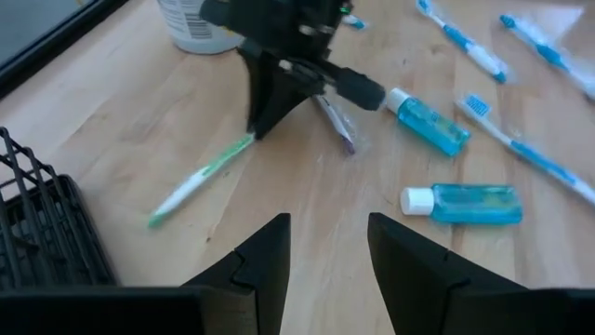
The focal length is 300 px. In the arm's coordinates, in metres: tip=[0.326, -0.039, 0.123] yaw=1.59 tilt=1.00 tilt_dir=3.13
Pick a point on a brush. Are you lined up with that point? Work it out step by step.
Brush: pixel (200, 177)
Spot straight below the gripper: (306, 307)
Error right in the image ~ -0.095 m
Error up in the image ~ 0.109 m
Image right, in the arm's axes = (cos(yaw), sin(yaw)) = (cos(1.59), sin(1.59)) = (-0.019, 1.000)
Image up, in the arm's axes = (-sin(yaw), cos(yaw)) = (-1.000, -0.019)
Move = error right * image right + error up * image up = -0.095 * (-0.019, 1.000) + 0.109 * (-1.000, -0.019) = (-0.107, -0.097) m
Target = tip + move = (0.326, -0.039) + (-0.107, -0.097) = (0.219, -0.136) m
Length of the move = sqrt((-0.107)**2 + (-0.097)**2) = 0.144 m
Lined up (within 0.02 m)? 0.144 >= 0.02, so no
